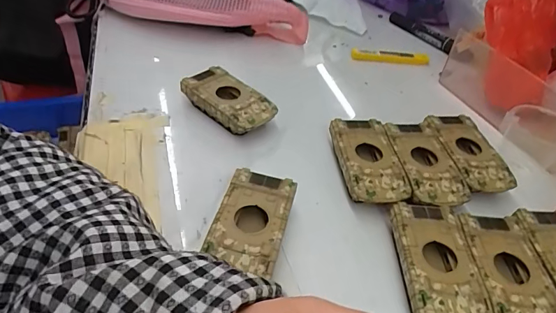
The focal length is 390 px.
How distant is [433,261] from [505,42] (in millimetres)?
249

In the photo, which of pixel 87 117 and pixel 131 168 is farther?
pixel 87 117

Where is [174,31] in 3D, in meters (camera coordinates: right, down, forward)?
(-0.139, -0.168, 0.527)

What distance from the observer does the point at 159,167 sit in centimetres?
33.9

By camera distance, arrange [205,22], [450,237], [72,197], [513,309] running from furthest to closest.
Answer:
[205,22] → [450,237] → [513,309] → [72,197]

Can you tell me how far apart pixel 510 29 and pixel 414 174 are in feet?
0.594

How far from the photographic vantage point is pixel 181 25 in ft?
1.680

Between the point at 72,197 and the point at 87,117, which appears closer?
the point at 72,197

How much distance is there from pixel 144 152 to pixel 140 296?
0.214 m

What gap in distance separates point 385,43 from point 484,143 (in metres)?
0.243

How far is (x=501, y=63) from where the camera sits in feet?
1.344

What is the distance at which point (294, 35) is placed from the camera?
0.523 meters

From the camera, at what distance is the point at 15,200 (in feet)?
0.707

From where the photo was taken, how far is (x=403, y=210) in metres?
0.301

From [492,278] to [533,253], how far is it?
47mm

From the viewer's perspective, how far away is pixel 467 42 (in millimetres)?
465

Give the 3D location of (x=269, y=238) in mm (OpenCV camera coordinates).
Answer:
(-6, 56, 270)

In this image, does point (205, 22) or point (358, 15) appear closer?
point (205, 22)

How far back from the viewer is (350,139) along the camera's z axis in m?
0.358

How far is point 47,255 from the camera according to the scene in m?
0.191

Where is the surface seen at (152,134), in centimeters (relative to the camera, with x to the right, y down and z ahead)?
(-11.6, -2.0, 36.6)

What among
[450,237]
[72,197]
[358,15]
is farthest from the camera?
[358,15]

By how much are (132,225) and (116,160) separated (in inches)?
5.79
